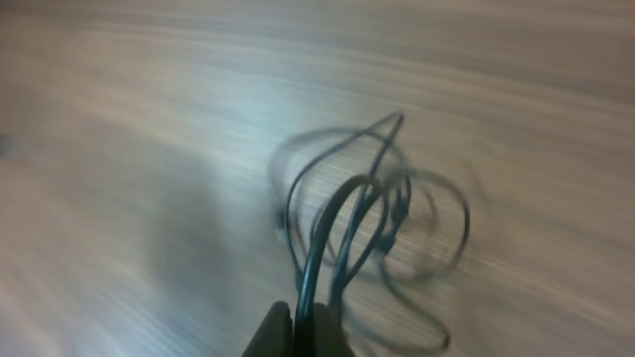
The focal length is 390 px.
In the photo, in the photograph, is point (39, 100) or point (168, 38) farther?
point (39, 100)

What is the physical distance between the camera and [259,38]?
0.410 metres

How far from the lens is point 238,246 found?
359mm

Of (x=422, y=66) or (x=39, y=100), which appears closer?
(x=422, y=66)

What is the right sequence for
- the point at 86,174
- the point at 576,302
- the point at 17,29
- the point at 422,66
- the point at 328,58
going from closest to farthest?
1. the point at 576,302
2. the point at 422,66
3. the point at 328,58
4. the point at 86,174
5. the point at 17,29

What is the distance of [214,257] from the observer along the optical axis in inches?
14.35

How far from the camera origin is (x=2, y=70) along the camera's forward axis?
1.842 ft

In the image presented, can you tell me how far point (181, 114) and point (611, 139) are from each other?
1.276 feet

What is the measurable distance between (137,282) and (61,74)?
325 millimetres

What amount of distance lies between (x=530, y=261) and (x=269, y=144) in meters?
0.239

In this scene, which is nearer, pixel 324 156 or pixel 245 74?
pixel 324 156

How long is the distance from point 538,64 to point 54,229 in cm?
53.0

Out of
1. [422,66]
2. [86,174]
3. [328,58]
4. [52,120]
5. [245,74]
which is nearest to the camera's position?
[422,66]

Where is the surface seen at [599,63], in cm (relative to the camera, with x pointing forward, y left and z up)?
(29.6, -21.2, 8.6)

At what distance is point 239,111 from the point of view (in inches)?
15.58

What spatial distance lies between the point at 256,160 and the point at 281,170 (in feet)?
0.099

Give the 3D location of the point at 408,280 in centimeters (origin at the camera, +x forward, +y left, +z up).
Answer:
(30.4, -7.1, -7.9)

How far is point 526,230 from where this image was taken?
11.25 inches

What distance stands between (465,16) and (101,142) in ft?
1.368

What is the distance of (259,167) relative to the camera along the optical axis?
372mm

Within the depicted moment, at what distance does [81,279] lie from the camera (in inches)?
16.27

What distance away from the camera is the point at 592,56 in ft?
0.982

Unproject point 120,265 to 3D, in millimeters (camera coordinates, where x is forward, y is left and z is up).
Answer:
(400, 209, -93)
